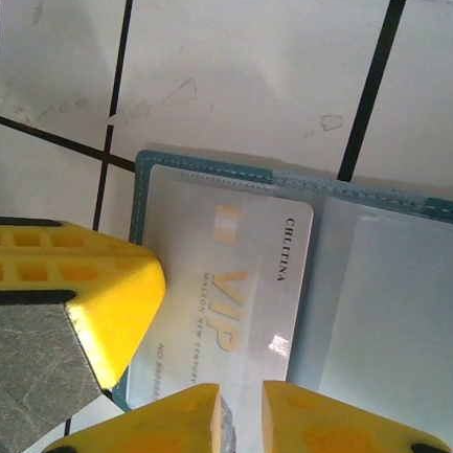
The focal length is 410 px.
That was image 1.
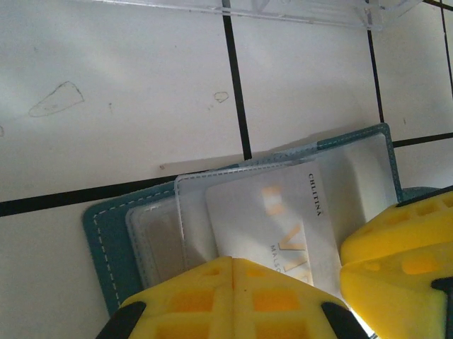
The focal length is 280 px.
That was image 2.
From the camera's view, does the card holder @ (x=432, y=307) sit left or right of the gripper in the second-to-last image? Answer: right
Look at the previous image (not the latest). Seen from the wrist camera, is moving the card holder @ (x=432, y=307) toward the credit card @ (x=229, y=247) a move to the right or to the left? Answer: left
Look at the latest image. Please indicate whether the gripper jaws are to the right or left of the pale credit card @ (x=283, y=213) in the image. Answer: left
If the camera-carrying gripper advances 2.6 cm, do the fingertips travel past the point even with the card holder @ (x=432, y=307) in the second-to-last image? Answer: yes
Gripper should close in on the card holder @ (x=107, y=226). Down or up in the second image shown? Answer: up
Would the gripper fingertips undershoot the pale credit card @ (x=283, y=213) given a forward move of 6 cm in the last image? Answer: no
